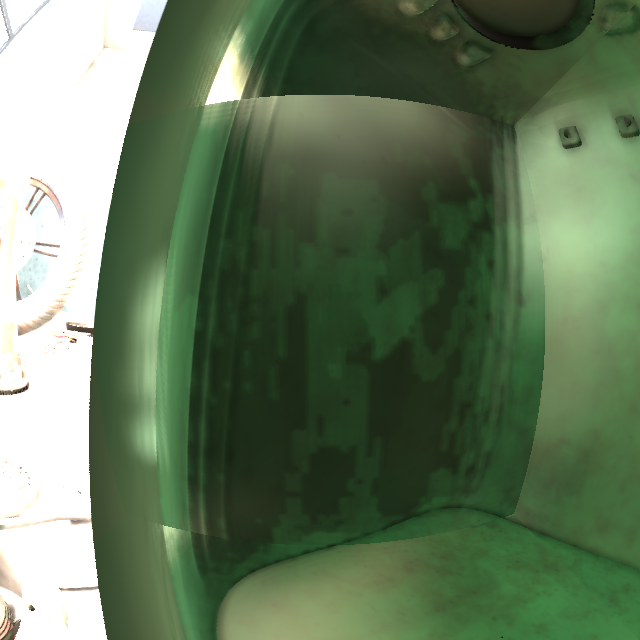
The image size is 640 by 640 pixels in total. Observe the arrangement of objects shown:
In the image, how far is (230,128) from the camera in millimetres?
114

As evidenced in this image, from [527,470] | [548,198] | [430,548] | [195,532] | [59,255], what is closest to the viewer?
[195,532]

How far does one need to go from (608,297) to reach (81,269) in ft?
4.04

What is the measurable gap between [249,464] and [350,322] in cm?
12.2

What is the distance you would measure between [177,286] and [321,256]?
0.456 ft

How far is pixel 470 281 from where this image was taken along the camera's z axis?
0.942 feet

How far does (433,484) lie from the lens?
272 mm

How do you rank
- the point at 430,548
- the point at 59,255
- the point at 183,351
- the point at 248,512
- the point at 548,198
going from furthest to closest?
1. the point at 59,255
2. the point at 548,198
3. the point at 430,548
4. the point at 248,512
5. the point at 183,351

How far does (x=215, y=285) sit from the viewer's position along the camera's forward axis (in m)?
0.13

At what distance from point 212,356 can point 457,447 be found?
0.946 feet

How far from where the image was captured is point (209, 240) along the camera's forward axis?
0.12 m

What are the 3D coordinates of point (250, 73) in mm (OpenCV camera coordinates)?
(-41, -144, 121)

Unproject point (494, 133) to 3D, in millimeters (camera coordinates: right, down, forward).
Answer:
(243, -260, 289)

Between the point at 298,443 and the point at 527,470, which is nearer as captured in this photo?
the point at 298,443

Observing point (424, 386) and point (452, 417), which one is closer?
point (424, 386)

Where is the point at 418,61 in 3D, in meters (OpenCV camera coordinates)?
(0.114, -0.299, 0.222)

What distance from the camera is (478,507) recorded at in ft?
0.85

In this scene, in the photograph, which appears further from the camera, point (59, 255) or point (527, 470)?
point (59, 255)

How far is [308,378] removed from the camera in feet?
0.63

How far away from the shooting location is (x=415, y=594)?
5.46 inches

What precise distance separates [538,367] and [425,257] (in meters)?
0.19

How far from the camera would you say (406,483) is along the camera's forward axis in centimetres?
25.3

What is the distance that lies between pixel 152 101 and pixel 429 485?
1.158 ft
